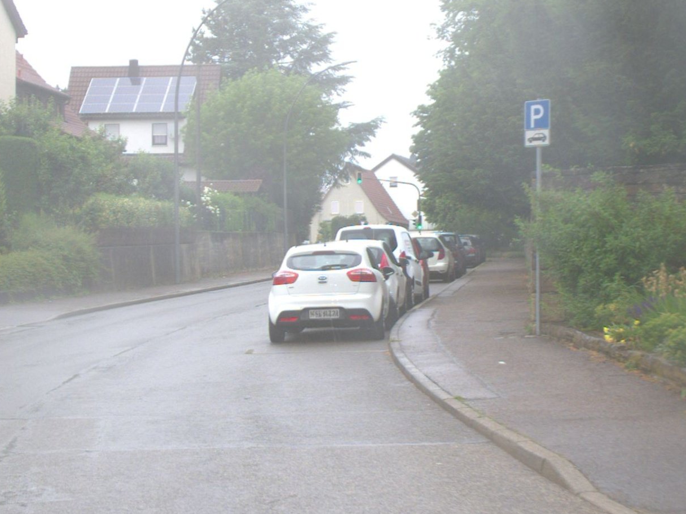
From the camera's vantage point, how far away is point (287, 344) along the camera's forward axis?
2724 cm

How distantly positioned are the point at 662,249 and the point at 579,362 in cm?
333

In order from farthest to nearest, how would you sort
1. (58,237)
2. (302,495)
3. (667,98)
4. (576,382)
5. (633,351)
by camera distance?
(58,237) > (667,98) > (633,351) > (576,382) > (302,495)

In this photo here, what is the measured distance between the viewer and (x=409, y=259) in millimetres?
33762

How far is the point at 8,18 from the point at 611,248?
4712cm

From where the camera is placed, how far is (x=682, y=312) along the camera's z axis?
2008 centimetres

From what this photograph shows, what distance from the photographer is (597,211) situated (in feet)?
77.7

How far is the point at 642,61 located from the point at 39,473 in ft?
56.4

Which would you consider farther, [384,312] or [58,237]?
[58,237]

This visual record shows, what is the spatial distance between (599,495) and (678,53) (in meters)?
17.6

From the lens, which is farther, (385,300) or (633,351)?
(385,300)

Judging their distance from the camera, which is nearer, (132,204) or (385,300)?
(385,300)

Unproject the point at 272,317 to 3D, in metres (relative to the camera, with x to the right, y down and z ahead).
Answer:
(-1.05, 0.90, 28.63)

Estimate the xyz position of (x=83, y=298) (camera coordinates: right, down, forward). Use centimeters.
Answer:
(-606, 97, 4506)

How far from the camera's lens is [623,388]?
1775 cm

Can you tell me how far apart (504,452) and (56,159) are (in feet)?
139

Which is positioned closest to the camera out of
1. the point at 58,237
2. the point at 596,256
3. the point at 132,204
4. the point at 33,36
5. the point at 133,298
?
the point at 596,256

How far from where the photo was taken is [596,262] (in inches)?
950

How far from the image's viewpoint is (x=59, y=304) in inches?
1646

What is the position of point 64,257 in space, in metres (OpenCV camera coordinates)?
(-7.10, 0.01, 49.18)

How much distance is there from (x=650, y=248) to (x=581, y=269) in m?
1.43

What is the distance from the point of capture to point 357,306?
93.6 ft

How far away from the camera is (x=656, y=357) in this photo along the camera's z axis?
1928cm
